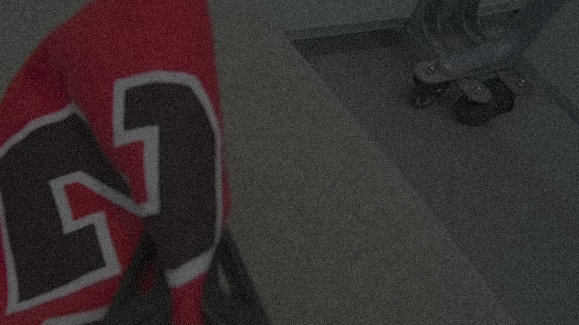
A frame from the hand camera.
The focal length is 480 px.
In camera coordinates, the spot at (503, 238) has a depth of 0.683 meters.
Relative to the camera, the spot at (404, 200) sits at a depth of 0.247 meters.
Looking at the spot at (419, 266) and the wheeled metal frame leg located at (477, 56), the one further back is the wheeled metal frame leg located at (477, 56).
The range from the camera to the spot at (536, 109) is 0.864 meters.
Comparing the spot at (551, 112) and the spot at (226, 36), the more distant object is the spot at (551, 112).
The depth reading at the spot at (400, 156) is 0.739 meters.
